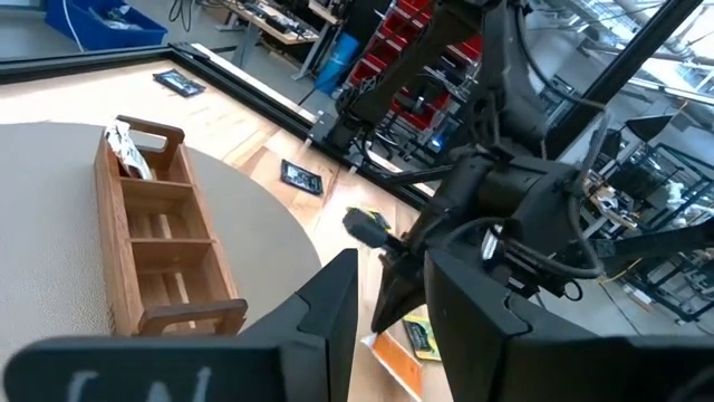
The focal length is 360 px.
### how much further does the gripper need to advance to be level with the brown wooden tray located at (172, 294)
~163 mm

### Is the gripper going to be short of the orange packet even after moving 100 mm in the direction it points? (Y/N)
Y

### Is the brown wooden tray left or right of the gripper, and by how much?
170 mm to the left

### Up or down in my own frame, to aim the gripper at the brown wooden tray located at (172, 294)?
down

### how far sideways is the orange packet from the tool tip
28 mm to the right

